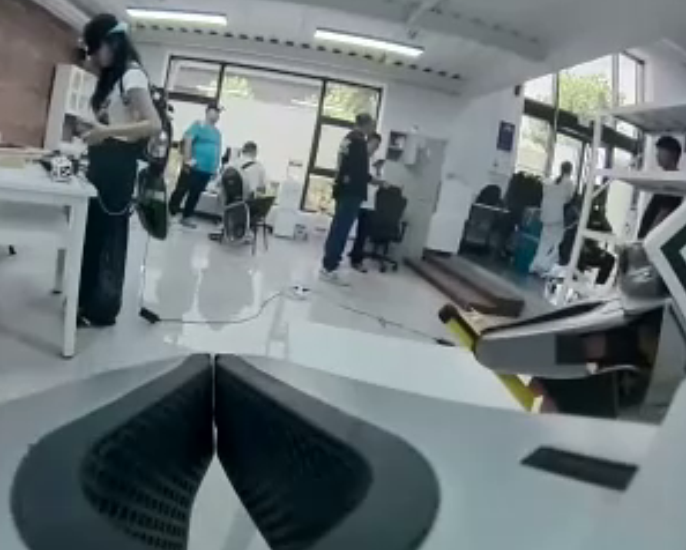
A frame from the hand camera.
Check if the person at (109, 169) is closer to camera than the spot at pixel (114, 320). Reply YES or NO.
YES
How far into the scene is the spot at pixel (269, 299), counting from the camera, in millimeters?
about 2750 millimeters
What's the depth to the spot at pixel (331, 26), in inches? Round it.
about 144 inches
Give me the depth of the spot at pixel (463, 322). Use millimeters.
about 285 millimeters
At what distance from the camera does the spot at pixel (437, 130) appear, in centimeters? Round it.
about 505 centimeters
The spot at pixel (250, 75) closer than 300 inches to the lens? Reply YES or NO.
YES
